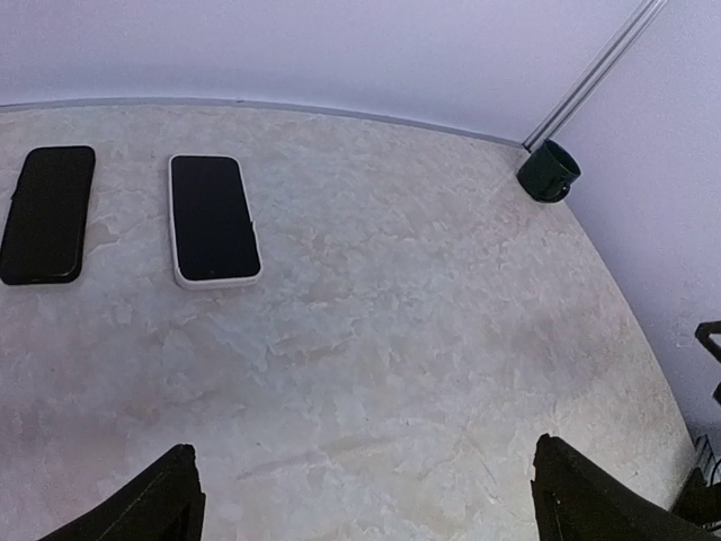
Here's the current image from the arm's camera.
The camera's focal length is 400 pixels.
**Question:** Quick sanity check: is the phone seen at (41, 250) closer than 20 in to the end effector tips?
**Answer:** Yep.

